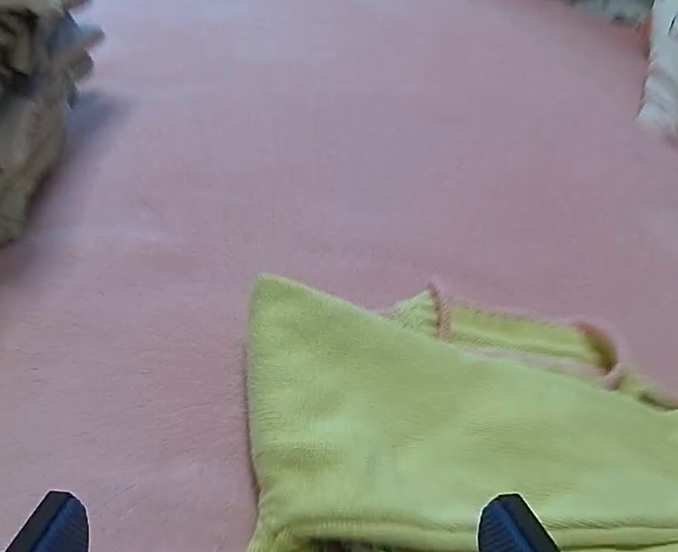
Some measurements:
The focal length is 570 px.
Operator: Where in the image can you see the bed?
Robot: (370,95)
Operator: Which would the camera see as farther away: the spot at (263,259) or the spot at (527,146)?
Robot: spot at (527,146)
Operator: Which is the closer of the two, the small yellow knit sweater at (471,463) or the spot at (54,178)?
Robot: small yellow knit sweater at (471,463)
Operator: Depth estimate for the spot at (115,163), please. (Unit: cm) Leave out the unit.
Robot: 36.3
